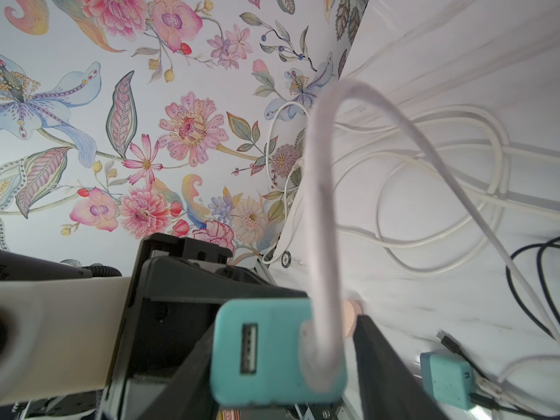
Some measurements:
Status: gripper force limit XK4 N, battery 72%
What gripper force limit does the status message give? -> XK4 N
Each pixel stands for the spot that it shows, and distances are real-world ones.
How far is the spot at pixel [45, 137] located from the spot at pixel [256, 200]? -> 44.8 cm
Could you tell me how far apart the spot at pixel [497, 402] and the charger @ [266, 356] really are? -> 31.9 cm
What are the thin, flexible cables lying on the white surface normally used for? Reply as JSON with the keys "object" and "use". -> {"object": "cable", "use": "carrying electrical power or data between devices"}
Could you estimate how far the charger @ [266, 356] is from the camera? -> 7.2 cm
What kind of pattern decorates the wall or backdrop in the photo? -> It has a colourful floral pattern with flowers and leaves.
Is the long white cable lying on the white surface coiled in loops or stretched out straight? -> It is lying in loose loops.
